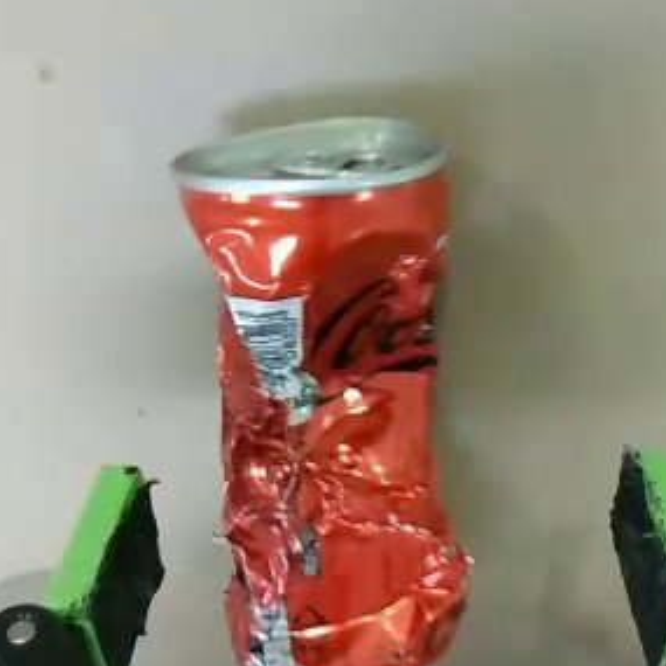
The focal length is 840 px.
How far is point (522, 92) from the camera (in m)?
0.18
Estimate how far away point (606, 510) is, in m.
0.21
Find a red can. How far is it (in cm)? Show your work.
Location: (321, 410)
Endpoints: (223, 425), (436, 399)
Span in pixels = √((436 − 223)² + (425 − 399)²) = 215 px
Real span ≈ 4.5 cm
Depth = focal length × real span / span in pixels = 840 × 4.5 / 215 = 17.6 cm
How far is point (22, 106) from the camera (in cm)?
18.4
